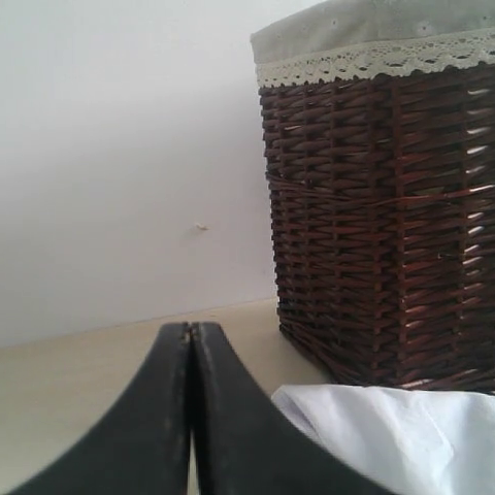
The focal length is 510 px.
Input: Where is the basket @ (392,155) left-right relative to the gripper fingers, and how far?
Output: right: 6.2 inches
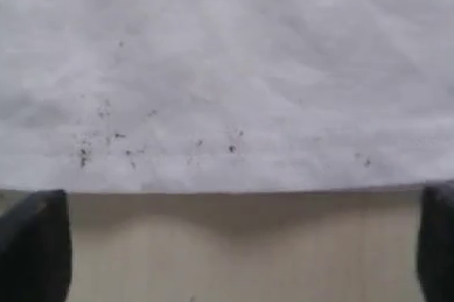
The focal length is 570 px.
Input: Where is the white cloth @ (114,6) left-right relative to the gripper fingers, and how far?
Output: left: 1.7 inches
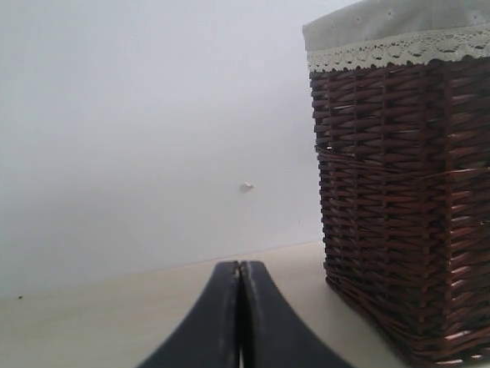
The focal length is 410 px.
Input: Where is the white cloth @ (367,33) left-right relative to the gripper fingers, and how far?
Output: right: 5.1 inches
